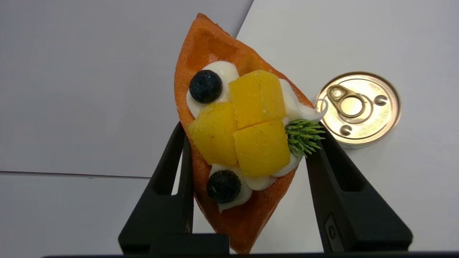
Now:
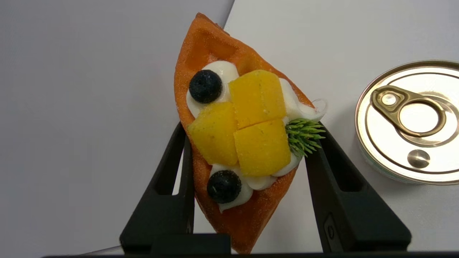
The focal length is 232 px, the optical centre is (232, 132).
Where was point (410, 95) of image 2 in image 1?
[349, 92]
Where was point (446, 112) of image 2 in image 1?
[367, 104]
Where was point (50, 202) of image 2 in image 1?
[123, 140]
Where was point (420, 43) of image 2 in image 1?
[373, 56]
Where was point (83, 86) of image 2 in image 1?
[146, 70]
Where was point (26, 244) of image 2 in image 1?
[110, 162]
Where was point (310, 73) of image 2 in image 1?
[298, 70]
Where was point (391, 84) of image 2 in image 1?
[340, 83]
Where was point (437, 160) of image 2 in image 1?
[357, 132]
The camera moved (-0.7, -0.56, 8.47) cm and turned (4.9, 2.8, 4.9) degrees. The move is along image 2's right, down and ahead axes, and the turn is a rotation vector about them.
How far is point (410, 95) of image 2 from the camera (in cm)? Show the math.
Same point in image 1: (349, 92)
Lens distortion: small
Corrected for the turn = (349, 92) rotated by (-4.9, -2.8, -4.9) degrees = (331, 104)
Parallax in x = 331 − 410 = -79 px
Pixels from centre = 331 − 232 = 99 px
Depth = (focal length × move right − pixels from centre × move ahead) ÷ parallax = (232 × (-0.7) − 99 × 8.47) ÷ (-79) = (-162.4 − 838.53) ÷ (-79) = -1000.93 ÷ (-79) = 12.7 cm
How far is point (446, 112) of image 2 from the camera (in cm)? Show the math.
Same point in image 1: (367, 104)
Lens distortion: small
Corrected for the turn = (367, 104) rotated by (-4.9, -2.8, -4.9) degrees = (349, 114)
Parallax in x = 349 − 446 = -97 px
Pixels from centre = 349 − 232 = 117 px
Depth = (focal length × move right − pixels from centre × move ahead) ÷ parallax = (232 × (-0.7) − 117 × 8.47) ÷ (-97) = (-162.4 − 990.99) ÷ (-97) = -1153.39 ÷ (-97) = 11.9 cm
